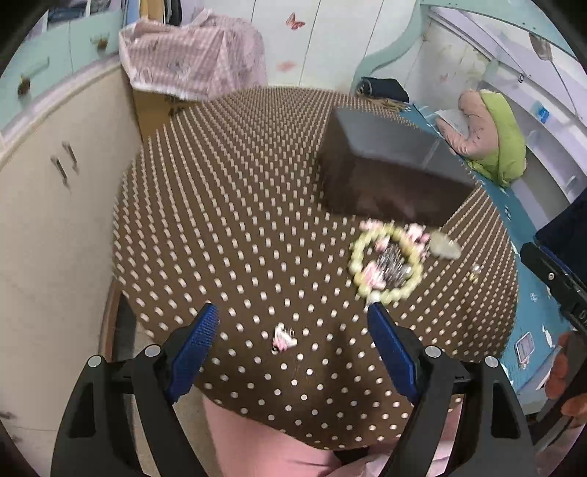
point x=355, y=150 camera depth: 5.9 in.
point x=274, y=299 depth: 6.0 in.
point x=460, y=281 compared to point x=306, y=385, nearer: Point x=306, y=385.
proximity winner point x=321, y=84 vs point x=290, y=278: Point x=290, y=278.
point x=274, y=299 to point x=355, y=150 dist: 4.8 in.
point x=254, y=307 camera distance: 5.8 in.
